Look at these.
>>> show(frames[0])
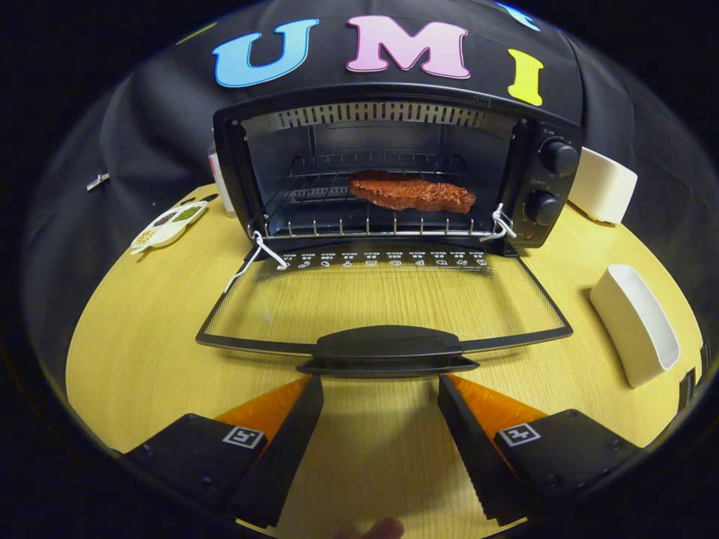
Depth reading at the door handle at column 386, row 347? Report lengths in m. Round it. 0.13 m
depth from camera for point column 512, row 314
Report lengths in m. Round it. 0.18 m
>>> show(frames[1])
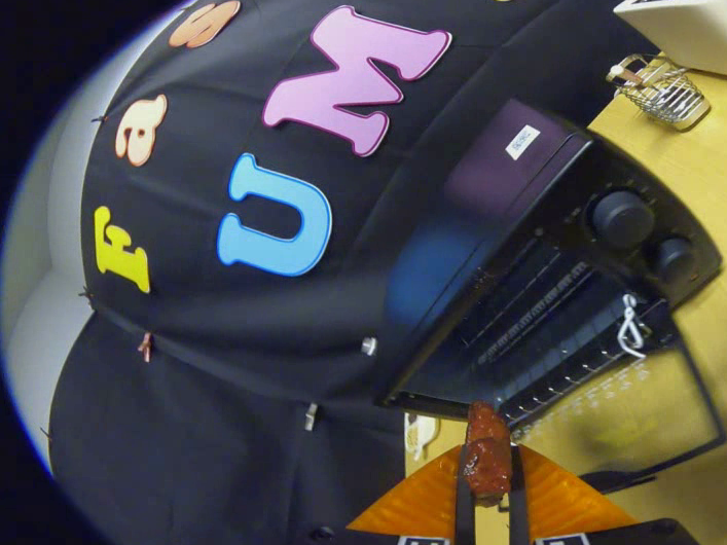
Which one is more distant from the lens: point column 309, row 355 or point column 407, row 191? point column 309, row 355
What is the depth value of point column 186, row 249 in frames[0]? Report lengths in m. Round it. 0.31 m
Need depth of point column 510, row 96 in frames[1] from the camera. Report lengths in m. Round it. 0.53 m
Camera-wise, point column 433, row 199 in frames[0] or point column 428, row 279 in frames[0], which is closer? point column 433, row 199 in frames[0]
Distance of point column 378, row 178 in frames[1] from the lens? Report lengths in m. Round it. 0.70 m
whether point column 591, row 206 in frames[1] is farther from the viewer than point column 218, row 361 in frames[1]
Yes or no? no
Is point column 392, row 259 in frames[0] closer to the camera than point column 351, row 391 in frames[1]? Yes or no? yes
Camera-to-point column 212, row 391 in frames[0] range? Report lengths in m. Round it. 0.15 m
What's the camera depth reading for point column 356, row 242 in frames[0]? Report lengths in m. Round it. 0.23 m
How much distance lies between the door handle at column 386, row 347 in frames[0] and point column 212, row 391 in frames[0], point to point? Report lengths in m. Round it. 0.15 m
